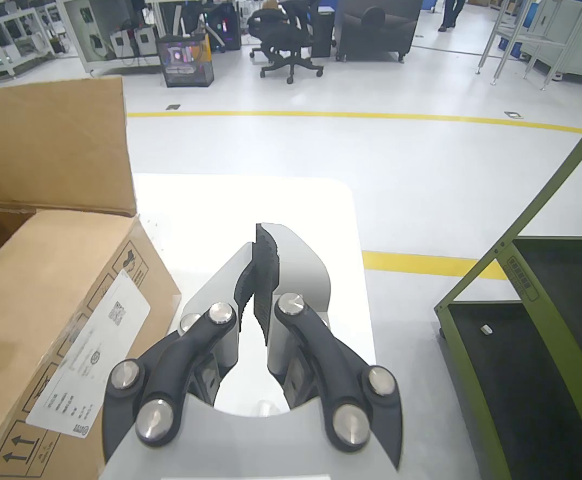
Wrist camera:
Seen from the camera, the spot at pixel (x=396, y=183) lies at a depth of 1.57 m.
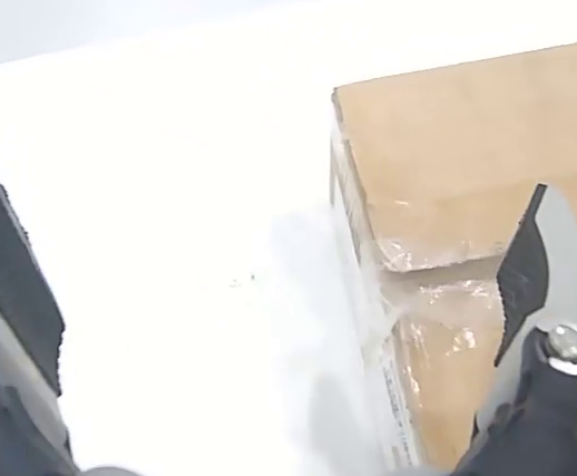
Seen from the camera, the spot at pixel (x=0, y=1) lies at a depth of 1.29 m.
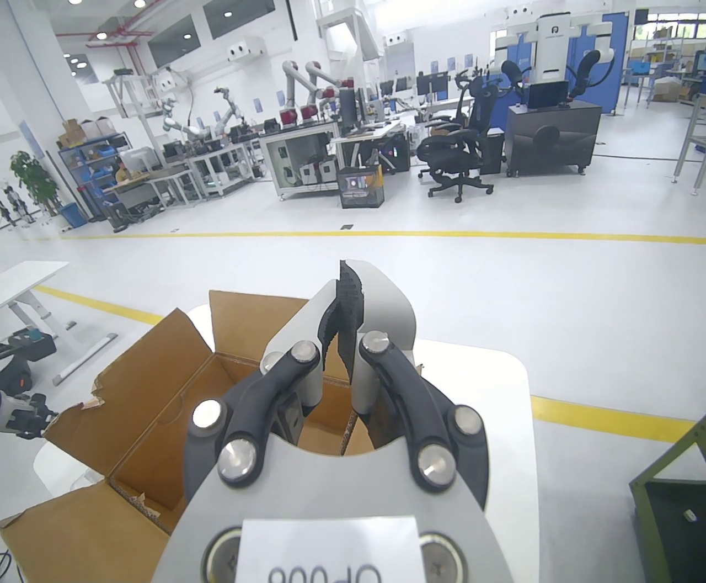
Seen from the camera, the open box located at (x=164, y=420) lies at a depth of 0.41 m.
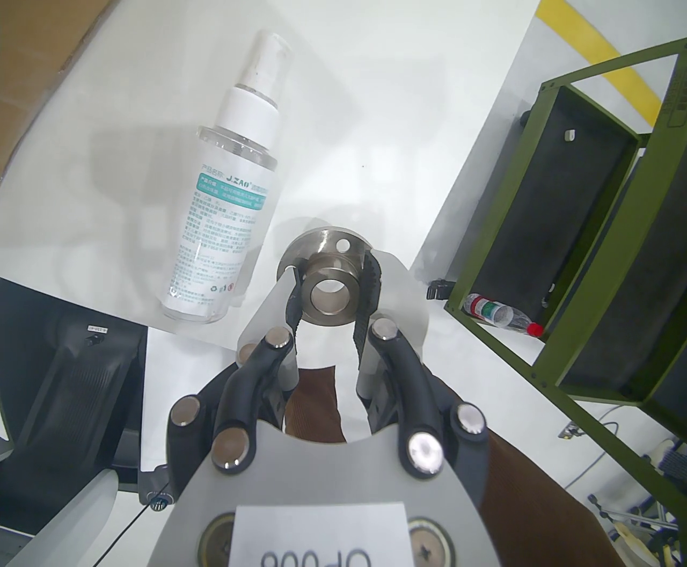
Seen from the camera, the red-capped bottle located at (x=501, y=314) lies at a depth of 0.68 m.
